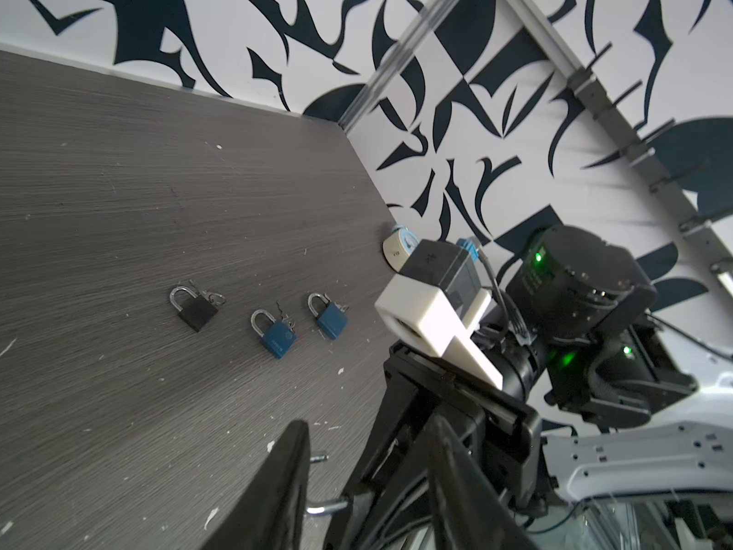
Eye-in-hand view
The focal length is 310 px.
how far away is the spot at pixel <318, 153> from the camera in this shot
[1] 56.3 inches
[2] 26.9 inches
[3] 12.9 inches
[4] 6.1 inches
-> 2
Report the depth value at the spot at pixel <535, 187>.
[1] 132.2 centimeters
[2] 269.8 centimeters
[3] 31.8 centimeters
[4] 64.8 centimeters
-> 4
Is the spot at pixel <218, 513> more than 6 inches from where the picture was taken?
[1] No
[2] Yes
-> 2
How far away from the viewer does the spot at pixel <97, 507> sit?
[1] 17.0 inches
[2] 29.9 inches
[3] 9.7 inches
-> 3
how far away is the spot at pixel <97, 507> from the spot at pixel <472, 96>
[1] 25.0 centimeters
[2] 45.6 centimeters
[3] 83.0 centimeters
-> 3
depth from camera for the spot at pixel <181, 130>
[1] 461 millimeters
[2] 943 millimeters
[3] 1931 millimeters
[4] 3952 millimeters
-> 1
